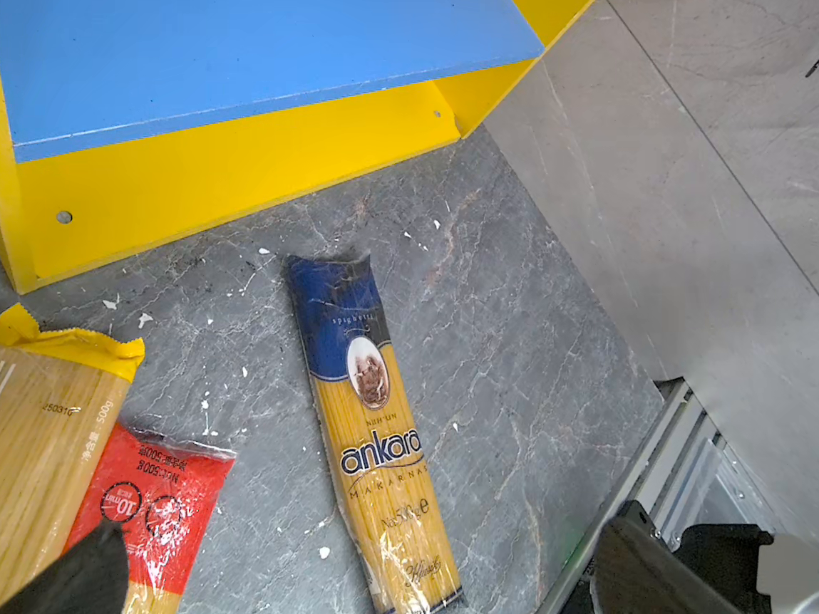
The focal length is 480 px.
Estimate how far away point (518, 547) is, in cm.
42.0
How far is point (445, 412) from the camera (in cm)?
44.1
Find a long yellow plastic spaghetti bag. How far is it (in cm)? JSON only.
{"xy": [387, 497], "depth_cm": 34.9}
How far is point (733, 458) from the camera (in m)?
0.620
